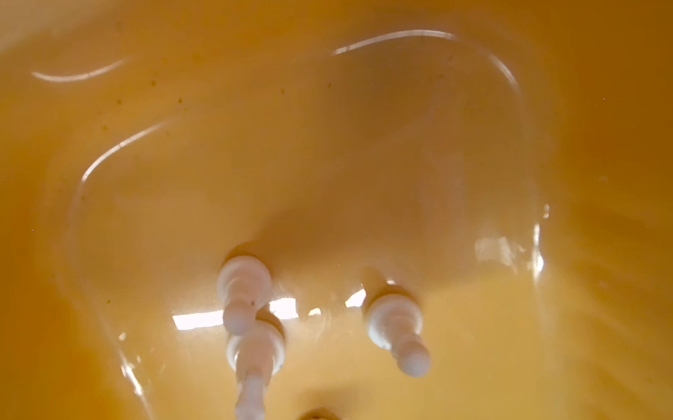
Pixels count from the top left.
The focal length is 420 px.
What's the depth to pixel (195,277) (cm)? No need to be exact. 12 cm
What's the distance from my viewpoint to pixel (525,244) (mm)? 127 mm
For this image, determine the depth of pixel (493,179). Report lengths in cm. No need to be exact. 12 cm
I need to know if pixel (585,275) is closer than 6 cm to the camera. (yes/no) no
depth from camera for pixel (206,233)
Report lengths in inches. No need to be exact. 4 in
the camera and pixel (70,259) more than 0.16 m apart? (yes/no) no
